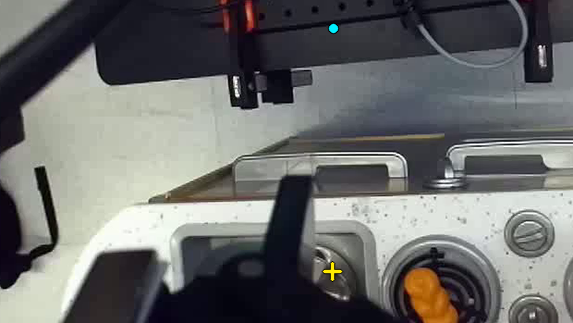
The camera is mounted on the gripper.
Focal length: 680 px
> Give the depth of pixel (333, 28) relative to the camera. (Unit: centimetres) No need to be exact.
66 cm
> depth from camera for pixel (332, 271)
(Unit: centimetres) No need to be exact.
80 cm
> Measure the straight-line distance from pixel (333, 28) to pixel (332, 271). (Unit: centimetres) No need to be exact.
30 cm
